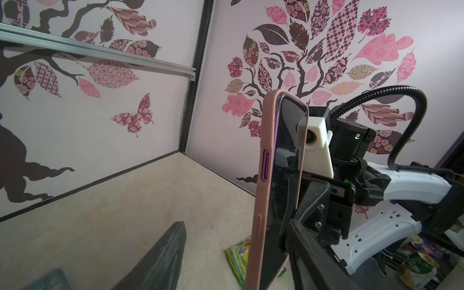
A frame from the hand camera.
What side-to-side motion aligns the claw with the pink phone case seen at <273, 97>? 1 inch to the right
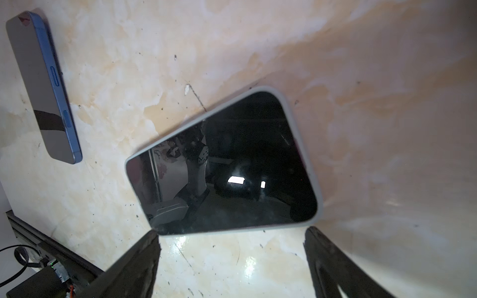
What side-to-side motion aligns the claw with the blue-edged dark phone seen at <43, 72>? 8 inches to the left
